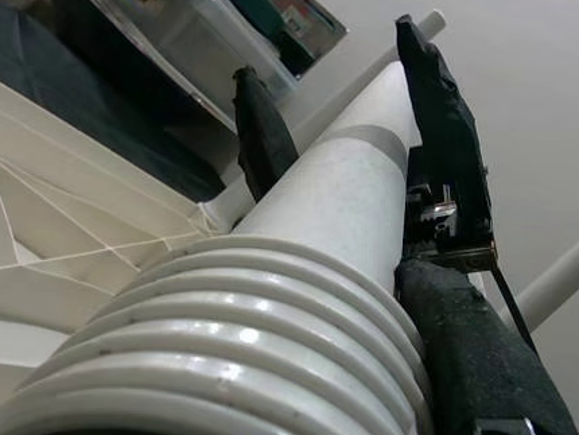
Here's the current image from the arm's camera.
- i need the depth for point (389, 144)
[cm] Tell me briefly.
- In camera coordinates, point (389, 144) has a depth of 14.0 cm.
- Tell me the distance from the viewpoint to point (268, 311). [cm] Use a full sentence.
- The distance from the camera to point (268, 311) comes out to 6.4 cm.
- How distant is point (423, 412) from point (158, 291)? [cm] Use a full sentence.
- The direct distance between point (158, 291) and point (423, 412) works out to 3.7 cm.
- From the camera, how far is point (463, 143)? [cm] Tell me briefly.
- The range from the camera to point (463, 143) is 19.8 cm.
- Need depth of point (248, 35) from the camera. [cm] Use a full sentence.
- From the viewpoint of this photo, point (248, 35) is 78.6 cm away.
- From point (389, 144), how far is point (463, 143)? [cm] Tell me briefly.
- Point (389, 144) and point (463, 143) sit about 7.0 cm from each other.
- Estimate the distance from the camera to point (423, 412). [cm] Tell me briefly.
- Looking through the camera, point (423, 412) is about 6.2 cm away.
- Point (268, 311) from point (248, 35), distance? [cm] Tell me briefly.
- Going straight from point (268, 311) to point (248, 35) covers 77.2 cm.
